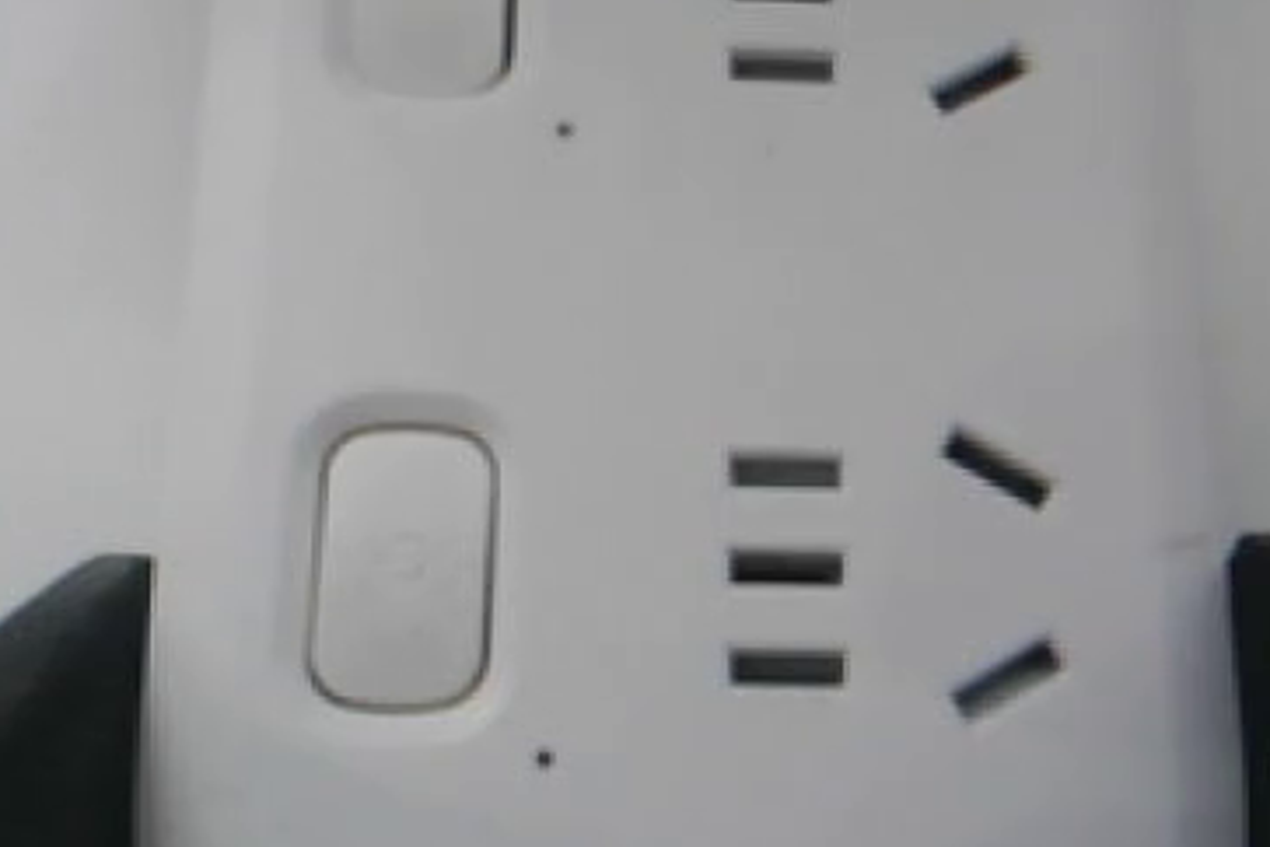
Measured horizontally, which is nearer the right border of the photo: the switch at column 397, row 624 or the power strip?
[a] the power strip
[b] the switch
[a]
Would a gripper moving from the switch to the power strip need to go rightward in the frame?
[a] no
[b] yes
[b]
